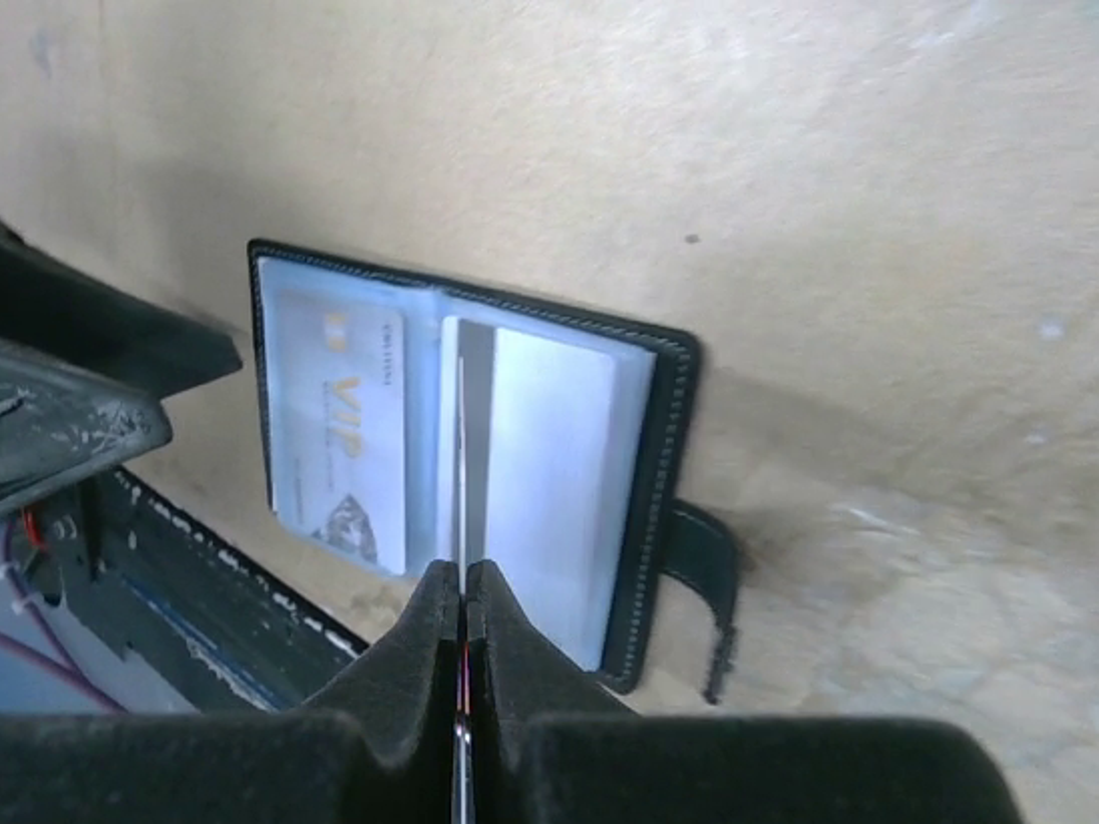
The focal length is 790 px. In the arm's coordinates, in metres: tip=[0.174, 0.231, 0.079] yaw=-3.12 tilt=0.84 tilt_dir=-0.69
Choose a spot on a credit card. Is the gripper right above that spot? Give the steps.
Credit card: pixel (339, 365)
Where the gripper would land: (631, 482)
Error right in the picture ≈ -0.098 m
Error up in the picture ≈ 0.017 m
Picture right, in the arm's axes = (cos(yaw), sin(yaw)) = (cos(-3.12), sin(-3.12)) = (-1.000, -0.022)
Picture up, in the arm's axes = (-sin(yaw), cos(yaw)) = (0.022, -1.000)
Move = error right * picture right + error up * picture up = -0.098 * (-1.000, -0.022) + 0.017 * (0.022, -1.000) = (0.098, -0.015) m
Target = tip + move = (0.174, 0.231) + (0.098, -0.015) = (0.272, 0.216) m
Distance to move = sqrt(0.098^2 + (-0.015)^2) = 0.099 m
Lined up (within 0.02 m)? 0.099 >= 0.02, so no
